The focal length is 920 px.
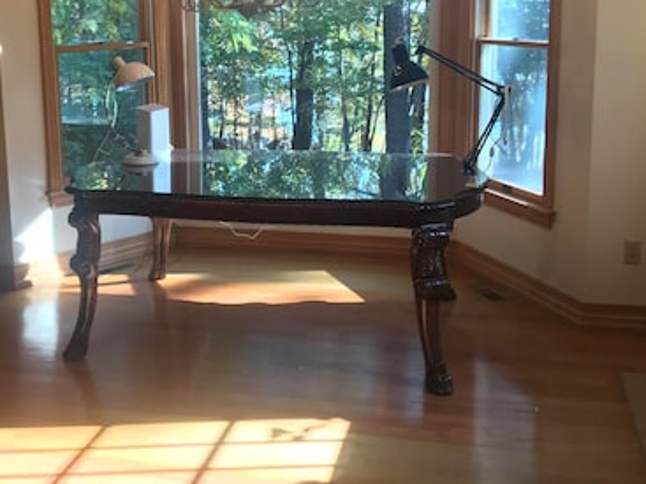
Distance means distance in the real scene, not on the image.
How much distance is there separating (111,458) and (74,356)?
2.94 ft

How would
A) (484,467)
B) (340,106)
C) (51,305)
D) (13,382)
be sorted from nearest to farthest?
(484,467)
(13,382)
(51,305)
(340,106)

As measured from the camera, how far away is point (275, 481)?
9.80ft

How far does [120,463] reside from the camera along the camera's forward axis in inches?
121

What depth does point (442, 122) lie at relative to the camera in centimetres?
525

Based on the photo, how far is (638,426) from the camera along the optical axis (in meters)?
3.41

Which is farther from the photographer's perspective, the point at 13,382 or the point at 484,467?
the point at 13,382

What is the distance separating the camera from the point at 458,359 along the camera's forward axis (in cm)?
396

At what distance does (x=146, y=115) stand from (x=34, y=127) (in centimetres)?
81

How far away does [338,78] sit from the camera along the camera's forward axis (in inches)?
213

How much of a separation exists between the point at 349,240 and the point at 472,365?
1739 mm

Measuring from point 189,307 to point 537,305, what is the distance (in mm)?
1704

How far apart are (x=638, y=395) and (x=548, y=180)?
1.25 meters

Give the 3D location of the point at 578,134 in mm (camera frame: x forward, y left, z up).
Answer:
(4278, -1156, 493)

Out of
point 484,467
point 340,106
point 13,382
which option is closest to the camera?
point 484,467

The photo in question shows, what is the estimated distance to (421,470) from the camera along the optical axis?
3.07 metres

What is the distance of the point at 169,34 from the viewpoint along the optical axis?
5288 millimetres

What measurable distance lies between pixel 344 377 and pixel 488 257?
5.21 feet

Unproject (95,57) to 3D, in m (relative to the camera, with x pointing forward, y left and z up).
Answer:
(5.01, 1.27, 1.03)

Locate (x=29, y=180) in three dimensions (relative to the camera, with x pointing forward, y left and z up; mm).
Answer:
(4780, 1568, 326)

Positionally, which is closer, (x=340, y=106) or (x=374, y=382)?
(x=374, y=382)

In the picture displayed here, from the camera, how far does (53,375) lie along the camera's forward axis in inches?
147
